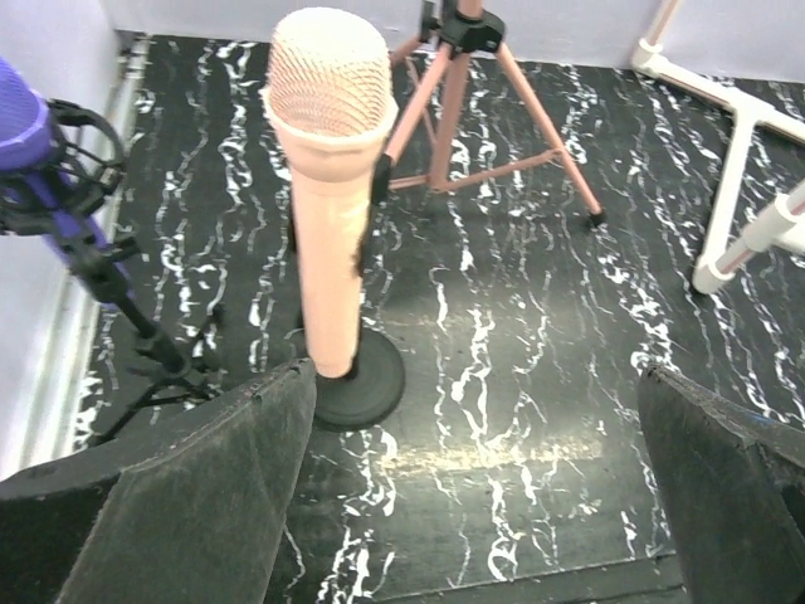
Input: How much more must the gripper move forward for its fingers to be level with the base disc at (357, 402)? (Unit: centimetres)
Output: 18.7 cm.
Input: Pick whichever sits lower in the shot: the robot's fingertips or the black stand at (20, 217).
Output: The robot's fingertips.
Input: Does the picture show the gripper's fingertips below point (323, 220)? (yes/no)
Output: Yes.
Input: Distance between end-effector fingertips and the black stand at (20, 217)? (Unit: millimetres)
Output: 310 mm.
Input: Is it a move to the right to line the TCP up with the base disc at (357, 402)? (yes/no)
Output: No.
